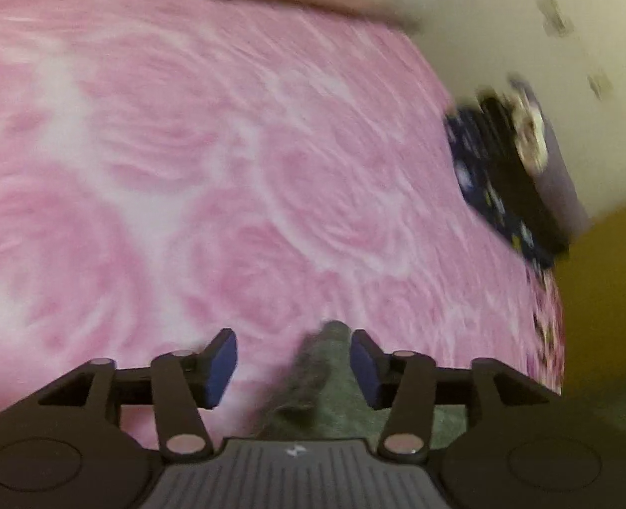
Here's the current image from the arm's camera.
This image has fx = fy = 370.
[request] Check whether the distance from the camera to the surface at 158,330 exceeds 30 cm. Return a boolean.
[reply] false
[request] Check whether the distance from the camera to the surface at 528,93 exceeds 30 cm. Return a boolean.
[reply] true
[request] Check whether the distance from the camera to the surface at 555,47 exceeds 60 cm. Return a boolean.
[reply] true
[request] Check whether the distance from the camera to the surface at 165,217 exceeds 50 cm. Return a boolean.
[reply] false
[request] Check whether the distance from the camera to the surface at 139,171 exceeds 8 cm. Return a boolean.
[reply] true
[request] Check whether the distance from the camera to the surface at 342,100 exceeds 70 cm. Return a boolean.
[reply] false
